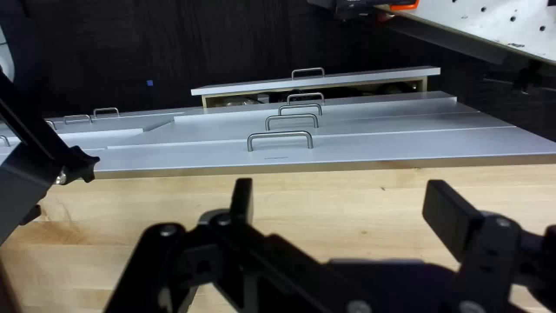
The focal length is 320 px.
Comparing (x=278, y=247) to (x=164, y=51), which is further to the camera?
(x=164, y=51)

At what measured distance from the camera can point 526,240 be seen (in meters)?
0.113

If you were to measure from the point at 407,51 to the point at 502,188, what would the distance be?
957 mm

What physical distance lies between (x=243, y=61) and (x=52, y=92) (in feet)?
3.129

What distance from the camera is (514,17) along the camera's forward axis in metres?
0.429

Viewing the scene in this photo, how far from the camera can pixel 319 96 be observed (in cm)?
105.1

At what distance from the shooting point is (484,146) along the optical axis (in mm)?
421

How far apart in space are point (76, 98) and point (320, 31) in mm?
1159

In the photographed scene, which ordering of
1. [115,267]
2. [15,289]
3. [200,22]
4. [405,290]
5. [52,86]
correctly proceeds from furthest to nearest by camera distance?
1. [52,86]
2. [200,22]
3. [15,289]
4. [115,267]
5. [405,290]

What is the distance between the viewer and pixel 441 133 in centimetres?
51.3

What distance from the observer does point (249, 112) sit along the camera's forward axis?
3.104 ft

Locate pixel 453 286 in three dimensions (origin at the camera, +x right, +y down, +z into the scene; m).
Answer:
(0.041, 0.031, 0.076)

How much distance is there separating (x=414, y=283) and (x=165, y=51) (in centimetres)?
143.2

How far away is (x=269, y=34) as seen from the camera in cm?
124.4

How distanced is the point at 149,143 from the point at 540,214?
640 millimetres

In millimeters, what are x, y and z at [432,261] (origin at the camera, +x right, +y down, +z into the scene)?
(197, 136, 412)

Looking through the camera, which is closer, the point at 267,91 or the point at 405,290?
the point at 405,290

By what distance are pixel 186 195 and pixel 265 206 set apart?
11.3 cm

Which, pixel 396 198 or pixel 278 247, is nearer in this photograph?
pixel 278 247

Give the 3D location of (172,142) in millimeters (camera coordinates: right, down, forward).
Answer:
(-216, -30, 639)

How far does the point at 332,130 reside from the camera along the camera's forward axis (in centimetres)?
61.5

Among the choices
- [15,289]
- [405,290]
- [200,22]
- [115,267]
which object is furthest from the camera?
[200,22]

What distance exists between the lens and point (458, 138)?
473 millimetres
